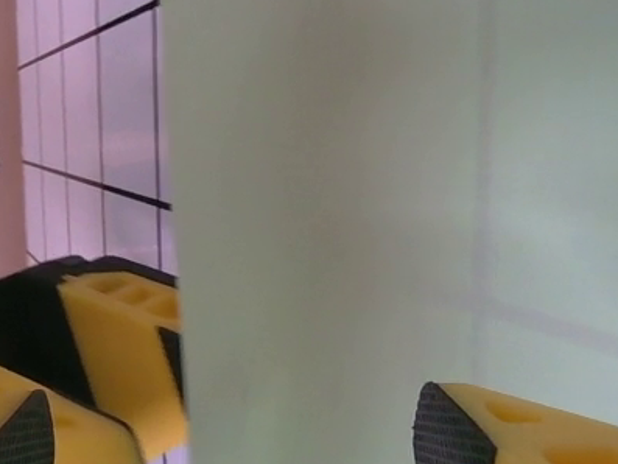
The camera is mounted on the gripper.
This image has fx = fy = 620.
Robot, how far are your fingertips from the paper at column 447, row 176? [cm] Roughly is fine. 8 centimetres.
